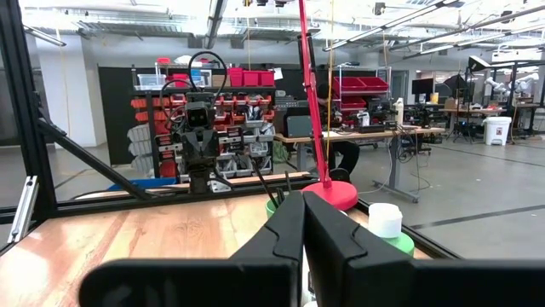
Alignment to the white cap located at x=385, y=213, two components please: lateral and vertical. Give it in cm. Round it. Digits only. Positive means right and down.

[8, 7]

